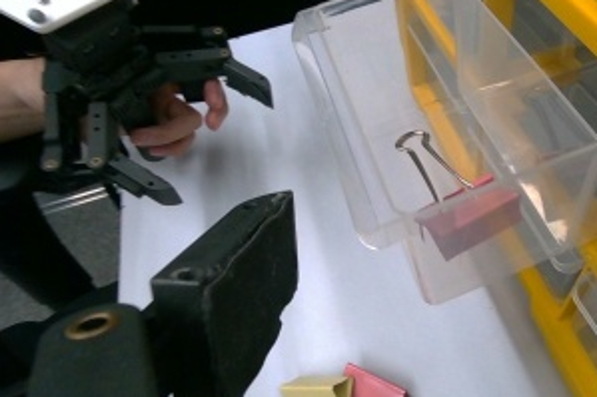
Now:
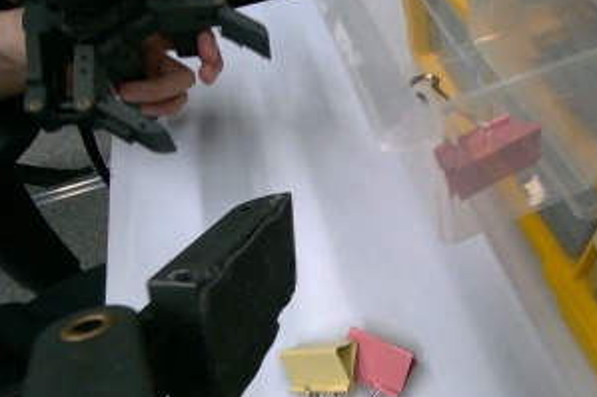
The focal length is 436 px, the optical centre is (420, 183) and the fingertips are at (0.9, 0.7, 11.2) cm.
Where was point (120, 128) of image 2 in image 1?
[130, 184]
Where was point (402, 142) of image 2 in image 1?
[381, 244]
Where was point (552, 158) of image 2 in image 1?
[532, 223]
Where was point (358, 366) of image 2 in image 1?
out of view
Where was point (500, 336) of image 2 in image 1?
[488, 371]
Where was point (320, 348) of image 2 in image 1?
[317, 385]
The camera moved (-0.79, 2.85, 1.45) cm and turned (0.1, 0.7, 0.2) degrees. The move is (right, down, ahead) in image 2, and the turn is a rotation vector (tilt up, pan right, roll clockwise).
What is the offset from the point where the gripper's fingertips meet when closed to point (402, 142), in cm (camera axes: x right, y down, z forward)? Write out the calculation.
Match in image 1: (381, 244)
Lens distortion: small
Without the rotation = (381, 244) rotated by (-0.1, -0.7, -0.2) degrees = (376, 245)
Shift in y = 245 - 142 = 103 px
Pixels from centre = 245 - 183 = 62 px
Depth = (focal length * move down - pixels from centre * move ahead) / shift = (436 * 2.85 - 62 * 1.45) / 103 = (1242.6 - 89.9) / 103 = 1152.7 / 103 = 11.2 cm
Right of the camera = (x - centre x) * depth / focal length = (402 - 420) * 11.2 / 436 = -0.5 cm
Down from the camera = (y - centre y) * depth / focal length = (142 - 183) * 11.2 / 436 = -1.1 cm
Offset = (right, down, depth) - fingertips = (-0.5, -1.1, 11.2) - (0.9, 0.7, 11.2) = (-1.4, -1.8, 0.0) cm
Between the fingers? maybe
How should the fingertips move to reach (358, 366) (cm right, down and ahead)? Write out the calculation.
Match in image 1: out of view, so can't triangulate
Depth: about 25.2 cm
Right of the camera = (x - centre x) * depth / focal length = (358 - 420) * 25.2 / 436 = -3.6 cm
Down from the camera = (y - centre y) * depth / focal length = (366 - 183) * 25.2 / 436 = 10.6 cm
Offset = (right, down, depth) - fingertips = (-3.6, 10.6, 25.2) - (0.9, 0.7, 11.2) = (-4.5, 9.9, 14.0) cm
Between the fingers? no
